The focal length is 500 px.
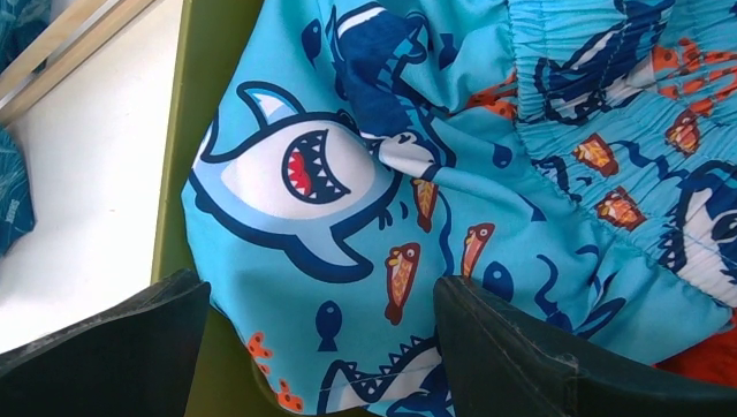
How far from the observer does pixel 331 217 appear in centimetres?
16.1

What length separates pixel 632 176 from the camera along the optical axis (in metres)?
0.151

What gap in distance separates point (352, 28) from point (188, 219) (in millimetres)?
87

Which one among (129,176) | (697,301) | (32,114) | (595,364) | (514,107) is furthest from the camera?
(32,114)

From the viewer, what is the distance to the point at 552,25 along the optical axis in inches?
5.45

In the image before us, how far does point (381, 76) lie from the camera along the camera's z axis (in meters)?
0.144

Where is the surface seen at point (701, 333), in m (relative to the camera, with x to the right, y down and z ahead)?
(0.085, 0.032, 0.134)

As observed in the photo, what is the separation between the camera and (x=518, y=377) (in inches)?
3.40

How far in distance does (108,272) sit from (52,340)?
1.334 ft

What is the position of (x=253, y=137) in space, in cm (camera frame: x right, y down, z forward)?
(-3.9, -2.4, 16.4)

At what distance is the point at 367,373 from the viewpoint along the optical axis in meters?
0.162

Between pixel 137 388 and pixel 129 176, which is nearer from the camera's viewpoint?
pixel 137 388

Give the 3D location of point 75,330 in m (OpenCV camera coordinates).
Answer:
(-0.055, 0.023, 0.088)

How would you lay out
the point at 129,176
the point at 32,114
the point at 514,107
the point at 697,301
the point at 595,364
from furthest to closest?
the point at 32,114 > the point at 129,176 > the point at 514,107 > the point at 697,301 > the point at 595,364

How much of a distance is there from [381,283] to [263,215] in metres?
0.044

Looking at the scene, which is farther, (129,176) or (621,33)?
(129,176)

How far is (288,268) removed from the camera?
158mm

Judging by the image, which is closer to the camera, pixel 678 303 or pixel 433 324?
pixel 678 303

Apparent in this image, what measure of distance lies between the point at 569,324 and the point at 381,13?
0.334 ft

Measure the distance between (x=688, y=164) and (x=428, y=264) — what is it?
0.078m

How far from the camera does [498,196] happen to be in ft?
0.510

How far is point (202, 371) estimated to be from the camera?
0.180 m

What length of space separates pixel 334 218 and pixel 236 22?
85mm
